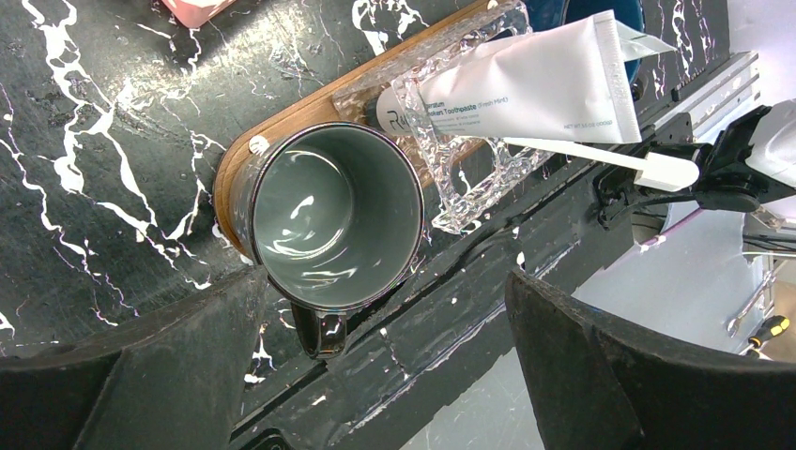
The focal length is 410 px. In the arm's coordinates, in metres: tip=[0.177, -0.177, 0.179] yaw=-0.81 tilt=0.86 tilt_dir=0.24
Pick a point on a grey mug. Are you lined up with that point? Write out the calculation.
Grey mug: at (327, 194)
Going straight down, the gripper lands at: (284, 229)
Offset right in the image ≈ 0.029 m
Offset up in the image ≈ 0.021 m
Image right, in the arm's axes = (cos(yaw), sin(yaw)) = (cos(-0.81), sin(-0.81)) = (0.689, -0.724)
Image up, in the arm's axes = (-sin(yaw), cos(yaw)) = (0.724, 0.689)
Move = offset right × image right + offset up × image up = 0.029 × (0.689, -0.724) + 0.021 × (0.724, 0.689) = (0.035, -0.007) m
New position = tip + move = (0.177, -0.177) + (0.035, -0.007) = (0.212, -0.184) m
Distance to move = √(0.035² + (-0.007)²) = 0.036 m
Lined up (within 0.02 m)? 0.036 ≥ 0.02, so no
